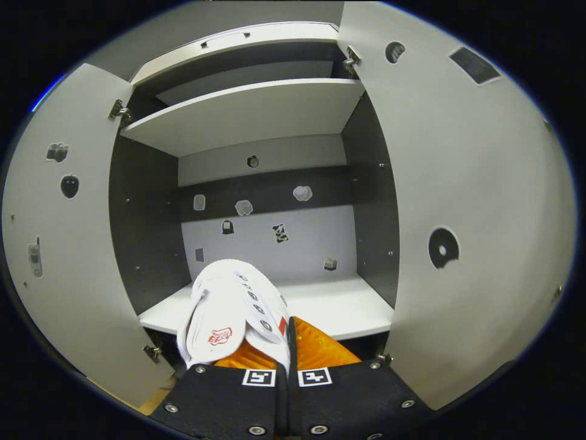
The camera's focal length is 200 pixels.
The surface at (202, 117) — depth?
0.310 m
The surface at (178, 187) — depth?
0.518 m
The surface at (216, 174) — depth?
0.524 m
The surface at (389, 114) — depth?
0.194 m
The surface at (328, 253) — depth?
0.535 m
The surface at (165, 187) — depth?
0.446 m
